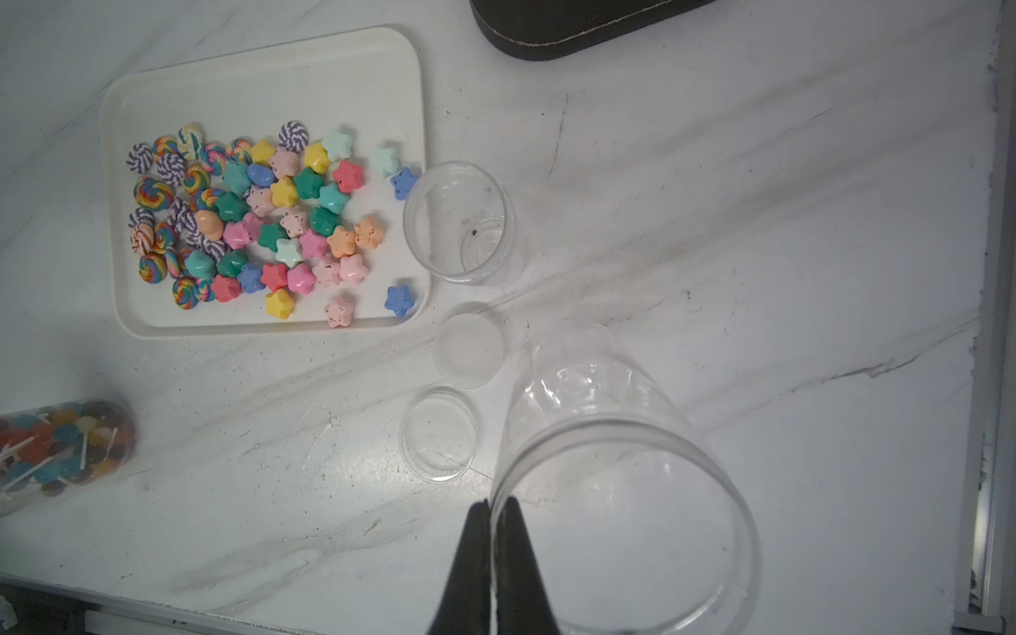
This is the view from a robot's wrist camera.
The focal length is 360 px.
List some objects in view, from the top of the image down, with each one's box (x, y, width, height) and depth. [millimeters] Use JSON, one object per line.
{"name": "white plastic tray", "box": [101, 28, 329, 310], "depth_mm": 293}
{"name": "star-shaped bead", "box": [321, 130, 32, 32], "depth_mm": 287}
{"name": "rainbow swirl candy", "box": [153, 135, 27, 22], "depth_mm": 320}
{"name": "rainbow swirl candy", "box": [229, 138, 24, 27], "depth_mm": 308}
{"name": "star-shaped bead", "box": [250, 139, 25, 27], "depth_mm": 301}
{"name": "star-shaped bead", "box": [304, 142, 27, 33], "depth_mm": 292}
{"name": "rainbow swirl candy", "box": [197, 143, 34, 33], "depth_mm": 313}
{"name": "rainbow swirl candy", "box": [182, 164, 29, 31], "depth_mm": 317}
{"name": "star-shaped bead", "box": [293, 167, 31, 32], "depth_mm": 291}
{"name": "rainbow swirl candy", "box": [134, 176, 42, 36], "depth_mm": 319}
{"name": "star-shaped bead", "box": [270, 177, 29, 30], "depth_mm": 296}
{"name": "rainbow swirl candy", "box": [190, 188, 37, 24], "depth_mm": 307}
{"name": "rainbow swirl candy", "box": [152, 221, 24, 34], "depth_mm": 323}
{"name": "rainbow swirl candy", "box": [130, 224, 25, 32], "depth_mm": 318}
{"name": "star-shaped bead", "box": [276, 238, 29, 30], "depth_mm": 297}
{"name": "rainbow swirl candy", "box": [139, 253, 28, 31], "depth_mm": 326}
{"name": "rainbow swirl candy", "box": [172, 277, 27, 33], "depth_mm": 322}
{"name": "star-shaped bead", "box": [266, 288, 29, 32], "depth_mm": 297}

